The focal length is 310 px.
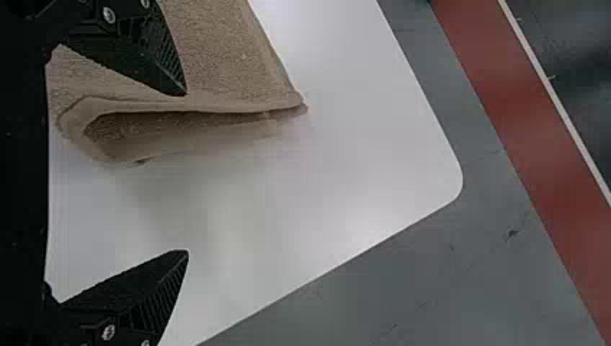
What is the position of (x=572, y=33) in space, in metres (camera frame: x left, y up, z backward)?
(-2.077, 1.090, -2.456)

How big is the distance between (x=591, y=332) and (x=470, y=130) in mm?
1250

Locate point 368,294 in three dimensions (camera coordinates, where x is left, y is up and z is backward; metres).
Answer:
(-0.220, -0.466, -1.180)

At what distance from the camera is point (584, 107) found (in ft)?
8.139

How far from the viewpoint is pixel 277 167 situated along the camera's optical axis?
0.893 feet

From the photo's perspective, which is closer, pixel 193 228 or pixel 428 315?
pixel 193 228

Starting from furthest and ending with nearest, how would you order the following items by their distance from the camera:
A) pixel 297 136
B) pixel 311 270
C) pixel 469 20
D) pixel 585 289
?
1. pixel 469 20
2. pixel 585 289
3. pixel 297 136
4. pixel 311 270

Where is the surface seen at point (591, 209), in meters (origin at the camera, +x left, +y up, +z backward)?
(-1.858, -0.252, -2.048)

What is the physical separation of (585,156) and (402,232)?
1874 millimetres

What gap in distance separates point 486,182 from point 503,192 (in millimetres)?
137

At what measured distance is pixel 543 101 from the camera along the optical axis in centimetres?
222.6

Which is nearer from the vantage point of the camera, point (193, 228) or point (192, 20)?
point (193, 228)

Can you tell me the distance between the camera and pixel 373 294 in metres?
1.190

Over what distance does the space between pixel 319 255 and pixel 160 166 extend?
0.473ft

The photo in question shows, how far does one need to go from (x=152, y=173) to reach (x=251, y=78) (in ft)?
0.391

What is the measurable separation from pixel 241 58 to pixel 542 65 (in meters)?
2.920

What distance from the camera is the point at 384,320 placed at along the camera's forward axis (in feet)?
3.860

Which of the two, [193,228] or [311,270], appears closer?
[193,228]

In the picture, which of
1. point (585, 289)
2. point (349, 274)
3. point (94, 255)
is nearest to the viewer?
point (94, 255)

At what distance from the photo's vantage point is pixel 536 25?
250.9 centimetres

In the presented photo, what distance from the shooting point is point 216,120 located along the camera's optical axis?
0.829 ft

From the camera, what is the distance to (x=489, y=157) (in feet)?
5.716

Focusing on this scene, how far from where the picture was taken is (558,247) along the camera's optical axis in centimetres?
176.8
